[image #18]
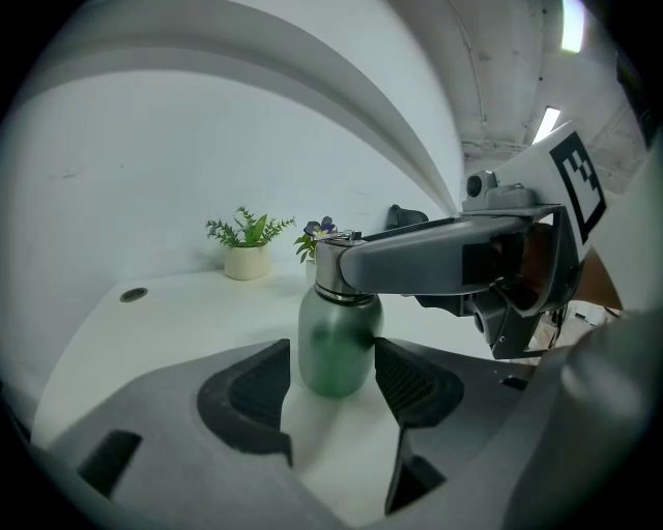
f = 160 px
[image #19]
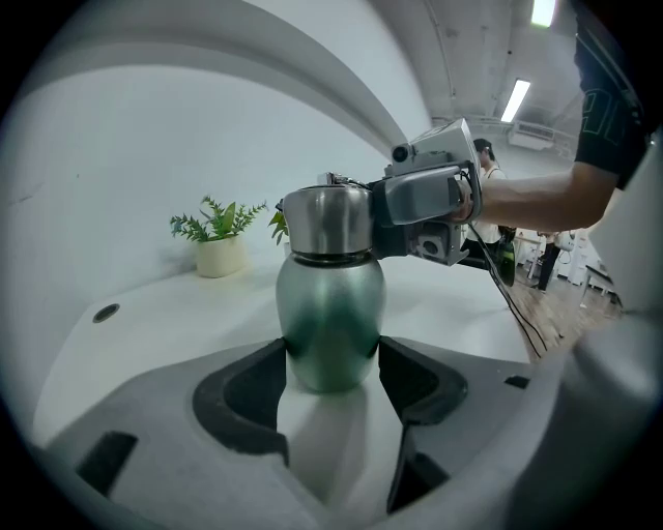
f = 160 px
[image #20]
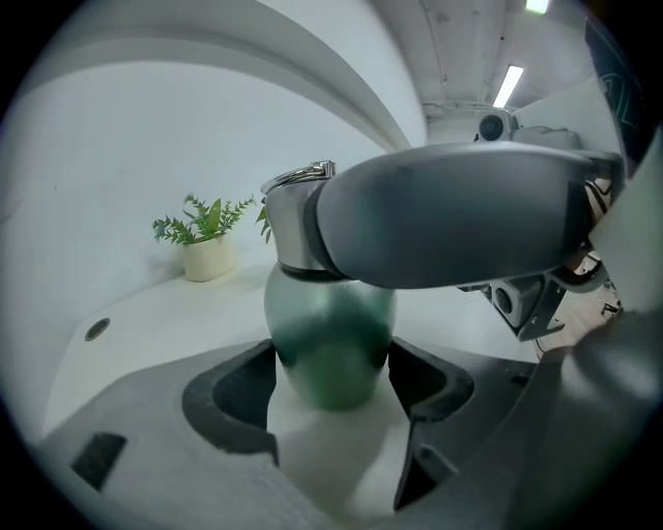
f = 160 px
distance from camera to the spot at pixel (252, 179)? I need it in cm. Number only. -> 40.4
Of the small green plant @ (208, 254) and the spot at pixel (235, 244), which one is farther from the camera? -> spot at pixel (235, 244)
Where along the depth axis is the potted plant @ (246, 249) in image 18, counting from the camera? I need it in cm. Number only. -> 33.5
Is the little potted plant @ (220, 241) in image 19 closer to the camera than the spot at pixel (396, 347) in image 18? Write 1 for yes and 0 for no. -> 0
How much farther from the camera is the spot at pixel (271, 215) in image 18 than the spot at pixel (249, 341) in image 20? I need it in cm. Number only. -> 32.2
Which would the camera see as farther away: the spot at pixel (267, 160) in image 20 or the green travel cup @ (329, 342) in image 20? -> spot at pixel (267, 160) in image 20
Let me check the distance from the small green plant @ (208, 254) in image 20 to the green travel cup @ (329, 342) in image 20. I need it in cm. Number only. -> 31.9
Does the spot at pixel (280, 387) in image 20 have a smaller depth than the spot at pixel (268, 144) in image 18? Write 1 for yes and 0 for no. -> 1
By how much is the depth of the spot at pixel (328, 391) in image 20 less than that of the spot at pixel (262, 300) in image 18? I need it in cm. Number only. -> 20.5
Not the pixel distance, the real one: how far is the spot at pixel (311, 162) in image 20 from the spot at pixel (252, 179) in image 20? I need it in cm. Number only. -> 27.7
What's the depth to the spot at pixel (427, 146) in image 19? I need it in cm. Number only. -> 12.5
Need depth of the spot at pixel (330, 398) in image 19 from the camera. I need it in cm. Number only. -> 9.8
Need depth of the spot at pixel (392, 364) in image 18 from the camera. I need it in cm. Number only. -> 7.4
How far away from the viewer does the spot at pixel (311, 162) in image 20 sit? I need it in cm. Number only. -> 56.7
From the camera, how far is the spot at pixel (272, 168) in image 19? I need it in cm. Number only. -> 44.4
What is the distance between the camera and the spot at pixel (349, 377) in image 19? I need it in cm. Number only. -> 8.6
